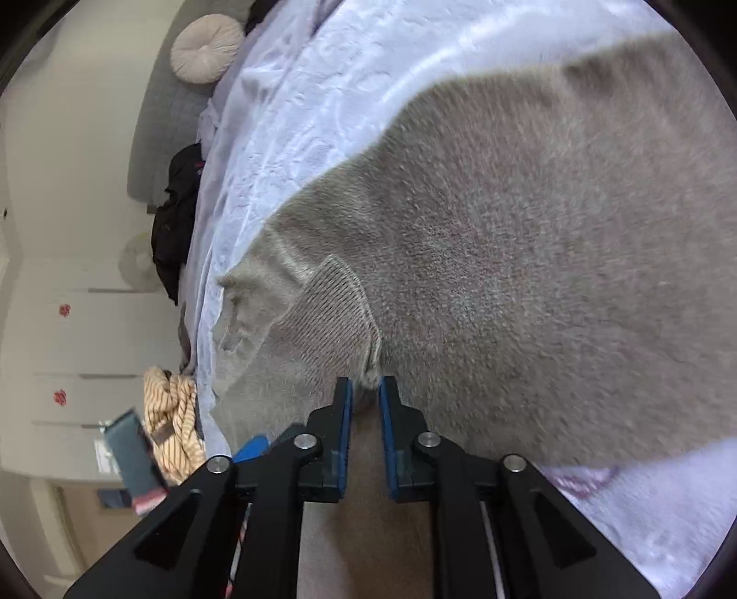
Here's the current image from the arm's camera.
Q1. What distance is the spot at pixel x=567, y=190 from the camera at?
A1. 7.0 centimetres

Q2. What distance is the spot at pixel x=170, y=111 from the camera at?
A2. 94.4 centimetres

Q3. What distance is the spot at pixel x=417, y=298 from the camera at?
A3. 12.2 centimetres

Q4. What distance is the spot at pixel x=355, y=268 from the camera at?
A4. 15.2 centimetres

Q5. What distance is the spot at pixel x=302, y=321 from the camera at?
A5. 17.8 centimetres

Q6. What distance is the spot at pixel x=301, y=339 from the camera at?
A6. 18.3 centimetres

